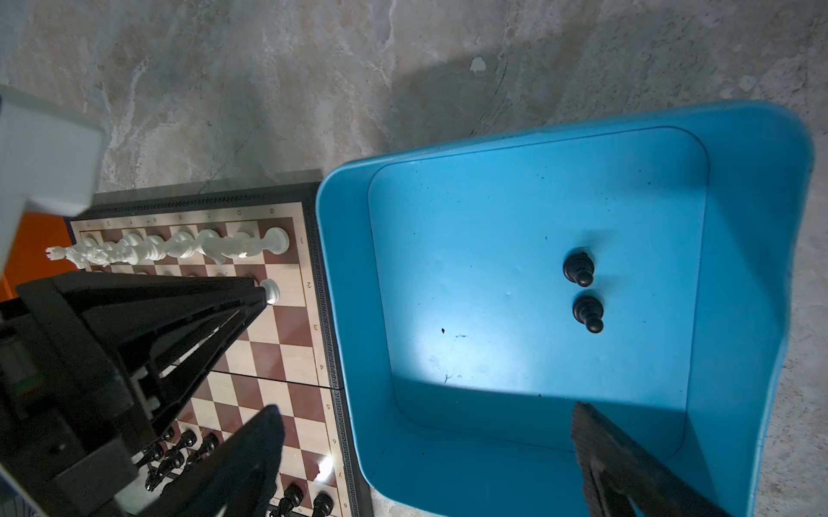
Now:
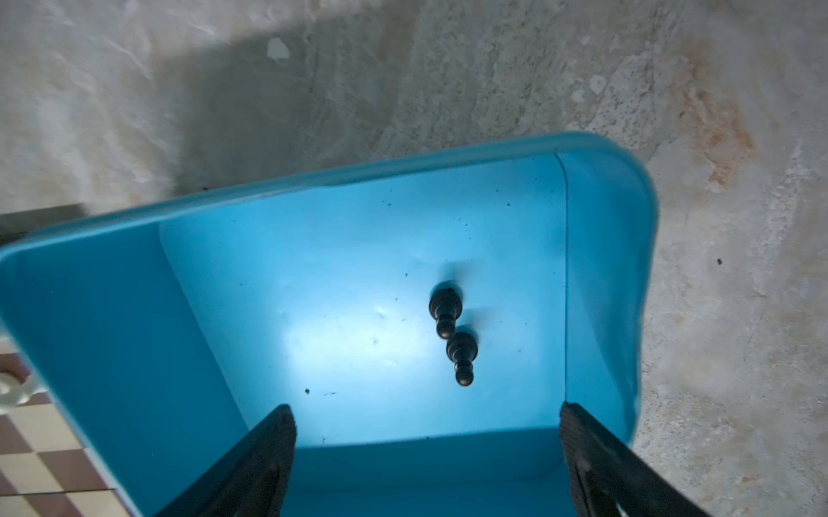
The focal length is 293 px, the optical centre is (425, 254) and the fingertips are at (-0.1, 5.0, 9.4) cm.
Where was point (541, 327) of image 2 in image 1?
[669, 302]
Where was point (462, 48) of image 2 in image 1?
[622, 59]
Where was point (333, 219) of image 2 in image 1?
[494, 186]
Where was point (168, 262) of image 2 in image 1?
[368, 211]
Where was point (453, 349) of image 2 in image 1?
[579, 308]
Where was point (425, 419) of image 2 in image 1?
[541, 374]
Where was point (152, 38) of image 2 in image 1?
[397, 61]
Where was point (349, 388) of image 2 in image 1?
[478, 334]
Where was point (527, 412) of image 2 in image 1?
[645, 387]
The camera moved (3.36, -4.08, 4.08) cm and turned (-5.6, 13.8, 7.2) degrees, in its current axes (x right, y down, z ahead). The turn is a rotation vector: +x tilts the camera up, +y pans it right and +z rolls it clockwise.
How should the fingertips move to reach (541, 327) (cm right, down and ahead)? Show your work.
Match in image 1: (669, 302)
Lens distortion: small
Without the rotation = (669, 302) rotated by (5.6, -13.8, -7.2) degrees = (569, 246)
Disparity in y = 246 - 327 = -81 px
Pixels from centre = 246 - 254 = -8 px
Depth = (focal length · move down - pixels from centre · move ahead) / disparity = (293 · (-4.08) - (-8) · 4.08) / (-81) = (-1195.44 - (-32.64)) / (-81) = -1162.8 / (-81) = 14.4 cm
Right of the camera ≈ 5.7 cm
Down from the camera ≈ 3.4 cm
From the fingertips = (right, down, depth) - fingertips = (5.7, 3.4, 14.4) - (-0.1, 5.0, 9.4) = (5.8, -1.6, 5.0) cm
Between the fingers? no
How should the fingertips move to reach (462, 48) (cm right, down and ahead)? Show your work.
Match in image 1: (622, 59)
Lens distortion: small
Without the rotation = (622, 59) rotated by (5.6, -13.8, -7.2) degrees = (517, 22)
Disparity in x = 517 - 462 = 55 px
Pixels from centre = 517 - 425 = 92 px
Depth = (focal length · move right - pixels from centre · move ahead) / disparity = (293 · 3.36 - 92 · 4.08) / 55 = (984.48 - 375.36) / 55 = 609.12 / 55 = 11.1 cm
Right of the camera ≈ 1.4 cm
Down from the camera ≈ -7.3 cm
From the fingertips = (right, down, depth) - fingertips = (1.4, -7.3, 11.1) - (-0.1, 5.0, 9.4) = (1.5, -12.3, 1.7) cm
Between the fingers? no
